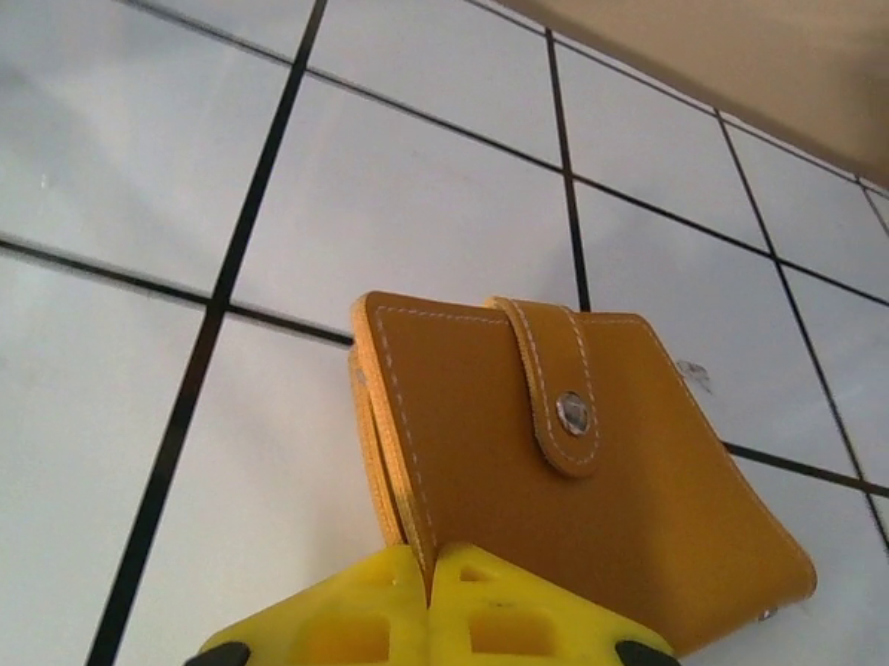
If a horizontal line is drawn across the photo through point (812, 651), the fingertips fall above it.
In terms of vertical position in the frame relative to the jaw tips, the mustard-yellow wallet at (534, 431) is further up.
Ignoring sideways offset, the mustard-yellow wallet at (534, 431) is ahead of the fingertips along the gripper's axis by 2.5 cm.
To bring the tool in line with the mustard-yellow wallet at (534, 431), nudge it right.
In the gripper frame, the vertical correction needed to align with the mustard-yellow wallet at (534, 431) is 1.1 cm up.
